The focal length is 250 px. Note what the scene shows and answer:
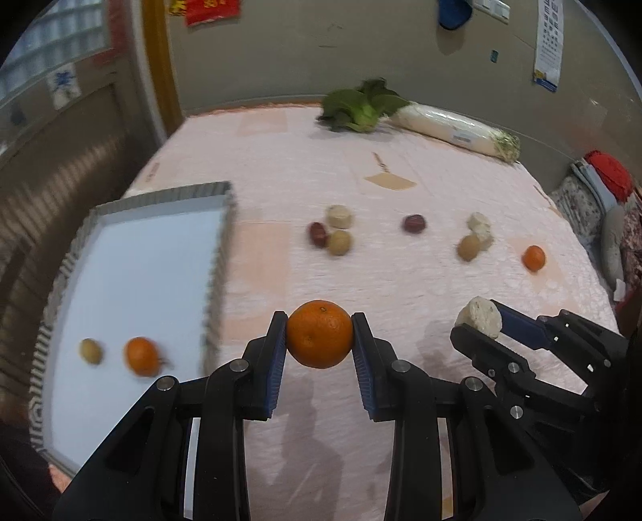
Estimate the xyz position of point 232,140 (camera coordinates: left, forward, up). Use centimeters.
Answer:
(15.7, 40.0, 22.7)

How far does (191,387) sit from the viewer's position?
6.8 centimetres

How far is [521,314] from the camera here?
0.123 metres

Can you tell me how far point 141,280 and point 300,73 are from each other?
68.2cm

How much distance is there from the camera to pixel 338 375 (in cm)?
17.4

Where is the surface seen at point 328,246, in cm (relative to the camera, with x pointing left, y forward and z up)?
(-1.1, 23.6, 1.5)

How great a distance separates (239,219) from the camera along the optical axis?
10.63 inches

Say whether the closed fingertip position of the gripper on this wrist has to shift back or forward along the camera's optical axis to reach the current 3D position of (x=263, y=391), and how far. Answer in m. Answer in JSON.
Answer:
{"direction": "back", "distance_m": 0.059}

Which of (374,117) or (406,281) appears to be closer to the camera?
(406,281)

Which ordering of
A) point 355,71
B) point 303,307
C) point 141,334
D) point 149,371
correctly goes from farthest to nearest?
point 355,71 > point 141,334 > point 149,371 > point 303,307

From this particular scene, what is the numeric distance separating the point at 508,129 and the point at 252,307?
1101mm

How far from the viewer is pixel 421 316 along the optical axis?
20.4 centimetres

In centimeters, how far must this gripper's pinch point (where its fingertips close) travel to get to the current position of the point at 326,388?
7.0

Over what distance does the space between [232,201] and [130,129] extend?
19.74 inches

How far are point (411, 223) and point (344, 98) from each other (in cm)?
26.6

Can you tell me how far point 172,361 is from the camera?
17.0 cm

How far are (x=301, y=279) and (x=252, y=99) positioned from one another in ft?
2.187

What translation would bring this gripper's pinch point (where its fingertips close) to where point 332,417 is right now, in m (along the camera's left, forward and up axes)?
(-0.011, 0.023, -0.078)

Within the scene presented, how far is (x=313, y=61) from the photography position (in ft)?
1.753

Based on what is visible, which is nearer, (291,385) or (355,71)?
(291,385)

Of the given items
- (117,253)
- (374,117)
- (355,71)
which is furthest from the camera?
(355,71)

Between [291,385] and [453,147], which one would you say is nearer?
[291,385]

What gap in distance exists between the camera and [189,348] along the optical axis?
17.9 cm

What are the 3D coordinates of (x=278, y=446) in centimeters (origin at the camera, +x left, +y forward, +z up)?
(2.8, 13.9, -13.2)

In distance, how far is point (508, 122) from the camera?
2.074 ft

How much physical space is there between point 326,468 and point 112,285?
0.275 metres

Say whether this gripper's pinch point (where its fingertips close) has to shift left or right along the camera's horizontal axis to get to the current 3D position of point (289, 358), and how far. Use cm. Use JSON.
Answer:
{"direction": "left", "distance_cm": 2.1}
